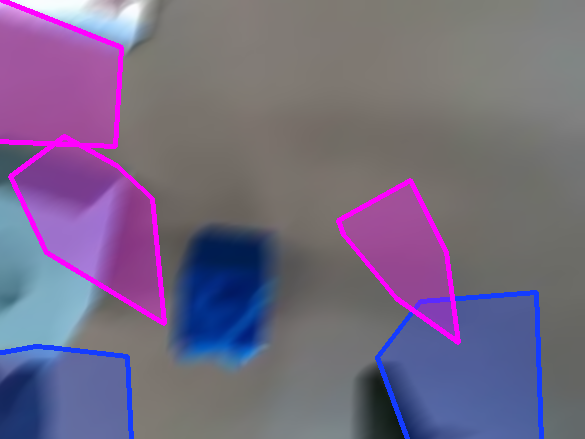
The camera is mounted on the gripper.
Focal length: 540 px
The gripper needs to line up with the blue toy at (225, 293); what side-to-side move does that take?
Probably 1 mm right.

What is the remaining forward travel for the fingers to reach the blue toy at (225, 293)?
118 mm from the fingertips.

